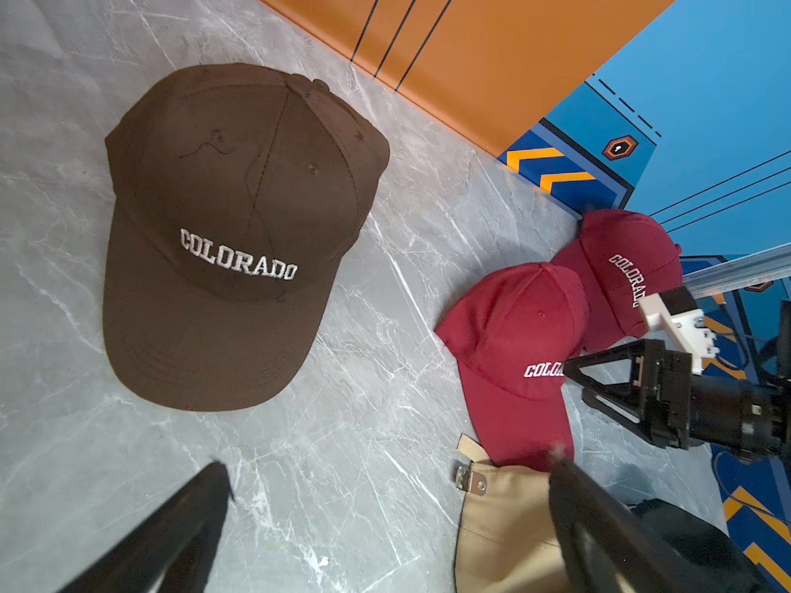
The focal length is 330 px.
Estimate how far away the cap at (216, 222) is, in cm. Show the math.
Actual span: about 22.5 cm
Edge pixels: (142, 396), (282, 72)
Span in the image = sqrt((282 - 142)^2 + (396 - 72)^2) = 353 px
Distance = focal length * actual span / span in the image = 330 * 22.5 / 353 = 21.0 cm
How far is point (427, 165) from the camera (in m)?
0.459
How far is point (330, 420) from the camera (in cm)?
29.9
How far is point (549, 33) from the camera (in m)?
0.402
